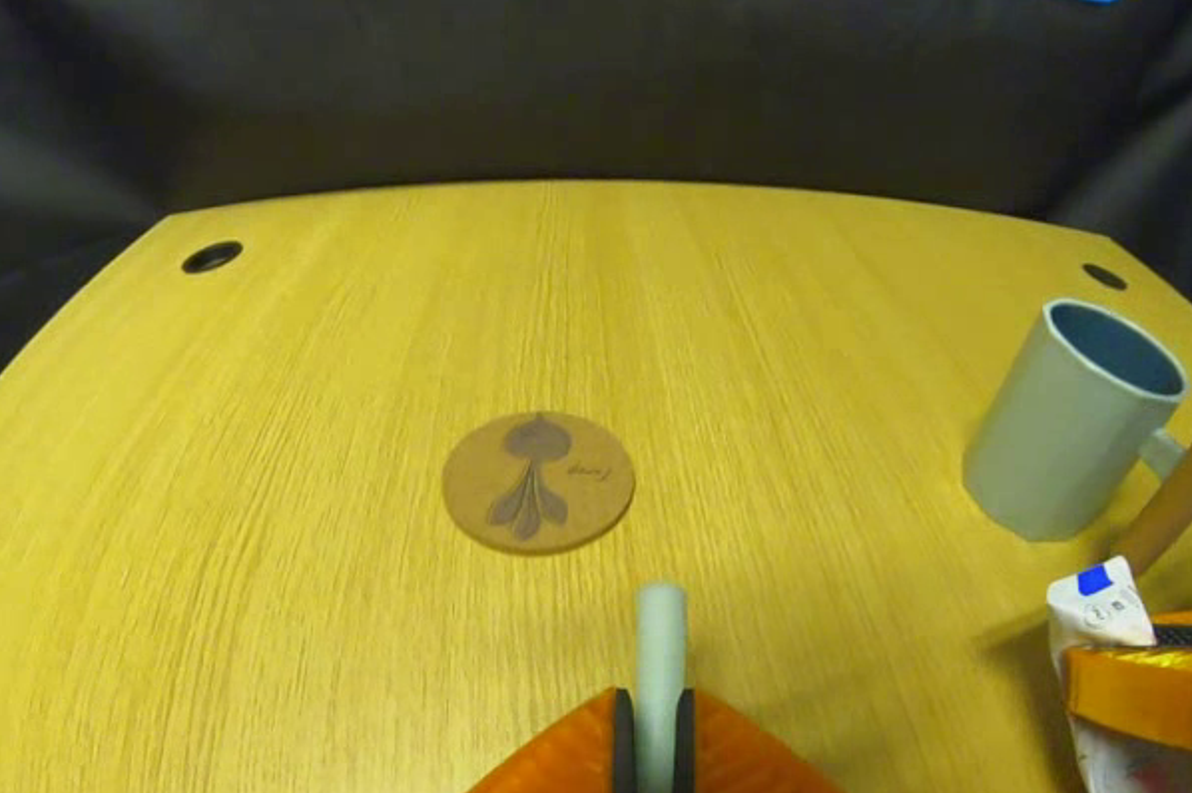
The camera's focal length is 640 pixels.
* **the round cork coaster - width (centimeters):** 7.8
